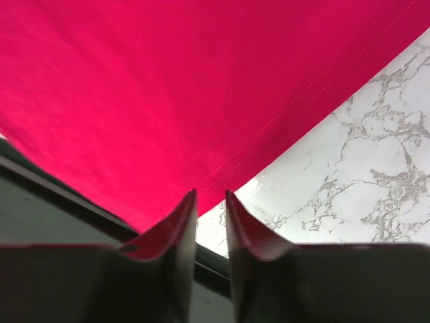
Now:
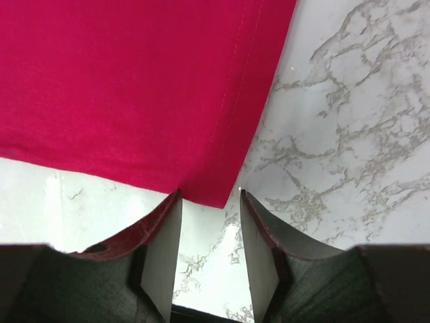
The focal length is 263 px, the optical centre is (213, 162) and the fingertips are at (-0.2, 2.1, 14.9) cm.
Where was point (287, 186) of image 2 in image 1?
[398, 161]
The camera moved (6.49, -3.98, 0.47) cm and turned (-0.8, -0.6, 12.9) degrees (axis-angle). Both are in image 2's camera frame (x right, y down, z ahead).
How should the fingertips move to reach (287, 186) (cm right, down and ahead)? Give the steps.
In image 1: (398, 161)
Lens distortion: small
Corrected for the turn = (398, 161) rotated by (0.8, 0.6, -12.9) degrees = (397, 115)
Parallax in x = 397 − 287 = 110 px
Pixels from centre = 397 − 213 = 184 px
Depth = (focal length × move right − pixels from centre × move ahead) / parallax = (263 × 6.49 − 184 × 0.47) / 110 = (1706.87 − 86.48) / 110 = 1620.39 / 110 = 14.7 cm
Right of the camera = (x − centre x) × depth / focal length = (287 − 213) × 14.7 / 263 = 4.1 cm
Down from the camera = (y − centre y) × depth / focal length = (186 − 162) × 14.7 / 263 = 1.3 cm
Offset = (right, down, depth) − fingertips = (4.1, 1.3, 14.7) − (-0.2, 2.1, 14.9) = (4.3, -0.8, -0.2) cm
Between the fingers? maybe
